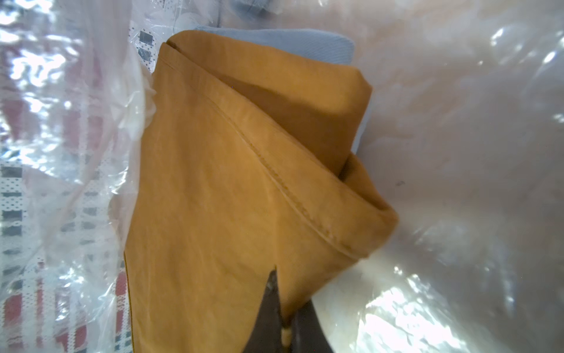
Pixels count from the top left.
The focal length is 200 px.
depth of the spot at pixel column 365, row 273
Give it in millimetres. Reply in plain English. 114 millimetres or so.
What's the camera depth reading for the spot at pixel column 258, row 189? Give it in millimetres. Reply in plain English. Maybe 103 millimetres.
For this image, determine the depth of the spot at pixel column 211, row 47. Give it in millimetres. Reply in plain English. 148 millimetres.
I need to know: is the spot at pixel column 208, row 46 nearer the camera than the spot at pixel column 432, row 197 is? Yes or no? no
